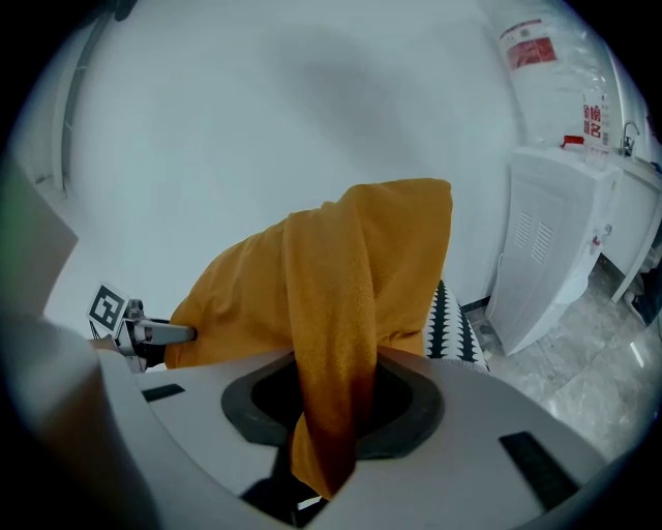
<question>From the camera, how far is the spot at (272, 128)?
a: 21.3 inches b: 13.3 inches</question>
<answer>b</answer>
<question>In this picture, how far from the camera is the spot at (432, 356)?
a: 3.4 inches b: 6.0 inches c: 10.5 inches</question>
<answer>c</answer>
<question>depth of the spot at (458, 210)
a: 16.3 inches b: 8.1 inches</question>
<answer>a</answer>
